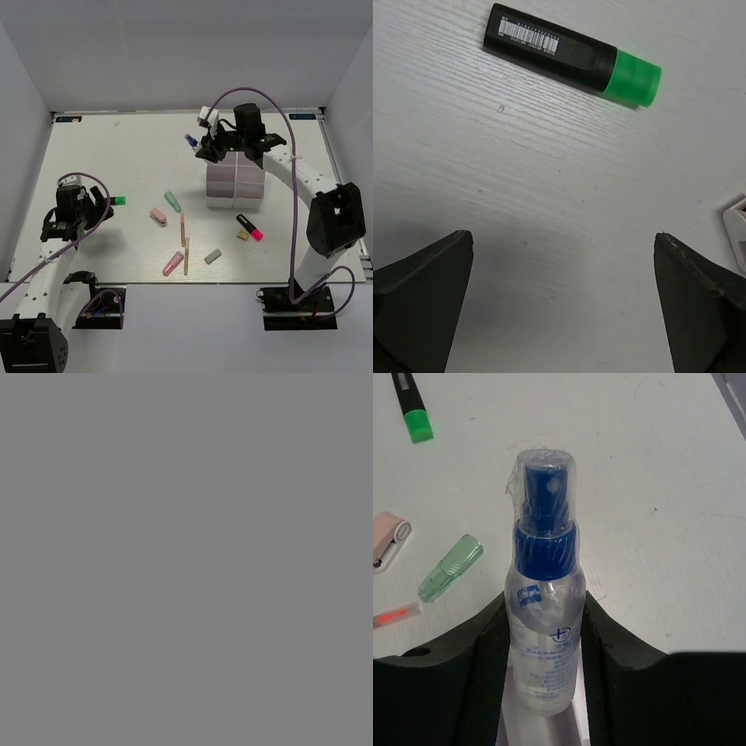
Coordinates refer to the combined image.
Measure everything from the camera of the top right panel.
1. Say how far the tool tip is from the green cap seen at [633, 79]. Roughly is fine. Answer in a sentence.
From the fingertips, the distance to the green cap seen at [633, 79] comes to 0.12 m.
